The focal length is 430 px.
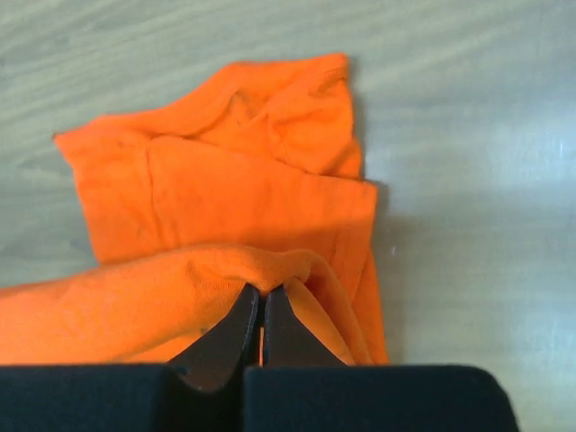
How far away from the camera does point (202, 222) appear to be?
0.301 metres

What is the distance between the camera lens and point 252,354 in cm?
8.9

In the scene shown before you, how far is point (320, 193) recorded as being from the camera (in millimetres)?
264

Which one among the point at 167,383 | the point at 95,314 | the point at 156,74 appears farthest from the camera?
the point at 156,74

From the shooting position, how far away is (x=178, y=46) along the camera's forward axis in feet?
1.005

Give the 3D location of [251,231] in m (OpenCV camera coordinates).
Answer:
(-0.024, 0.011, 0.286)

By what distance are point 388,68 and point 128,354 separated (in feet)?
0.680

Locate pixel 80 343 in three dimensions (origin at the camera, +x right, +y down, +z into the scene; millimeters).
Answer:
(-86, 53, 174)

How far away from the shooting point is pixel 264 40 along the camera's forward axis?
28.2cm

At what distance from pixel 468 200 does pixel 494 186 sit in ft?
0.051

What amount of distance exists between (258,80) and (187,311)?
17.3 centimetres

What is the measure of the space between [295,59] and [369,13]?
2.02 inches

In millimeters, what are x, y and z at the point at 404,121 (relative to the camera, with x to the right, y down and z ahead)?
(68, -55, 254)

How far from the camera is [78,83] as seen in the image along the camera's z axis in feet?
1.128

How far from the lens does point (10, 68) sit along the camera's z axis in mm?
371

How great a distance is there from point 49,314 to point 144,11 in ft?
0.769

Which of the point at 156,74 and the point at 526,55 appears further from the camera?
the point at 156,74

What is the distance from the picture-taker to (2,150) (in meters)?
0.384

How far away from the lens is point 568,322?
231 mm

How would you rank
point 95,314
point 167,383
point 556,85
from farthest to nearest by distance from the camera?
point 556,85 > point 95,314 > point 167,383

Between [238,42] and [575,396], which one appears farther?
[238,42]

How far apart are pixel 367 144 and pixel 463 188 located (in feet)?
0.201

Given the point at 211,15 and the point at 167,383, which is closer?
the point at 167,383
